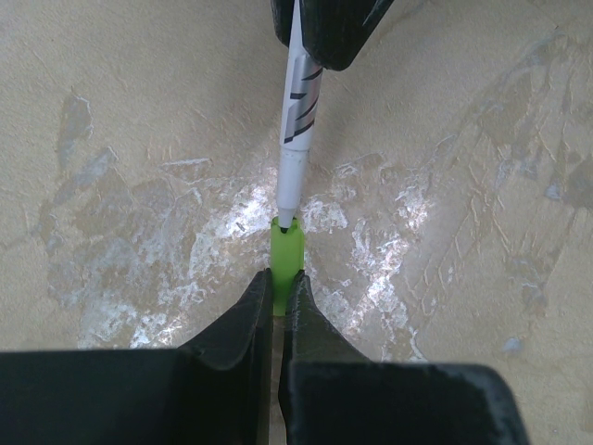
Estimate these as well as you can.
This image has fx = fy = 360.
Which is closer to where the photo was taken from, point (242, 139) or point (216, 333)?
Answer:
Point (216, 333)
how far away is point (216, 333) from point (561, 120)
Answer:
Approximately 0.192 meters
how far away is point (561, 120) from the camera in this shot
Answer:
Approximately 0.178 meters
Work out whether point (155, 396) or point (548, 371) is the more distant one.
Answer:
Point (548, 371)
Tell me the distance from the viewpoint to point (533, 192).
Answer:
Approximately 0.173 meters
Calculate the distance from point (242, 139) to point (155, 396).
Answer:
Approximately 0.138 meters
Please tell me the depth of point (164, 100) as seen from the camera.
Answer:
Approximately 0.163 meters
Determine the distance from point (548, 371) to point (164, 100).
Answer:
Approximately 0.214 meters
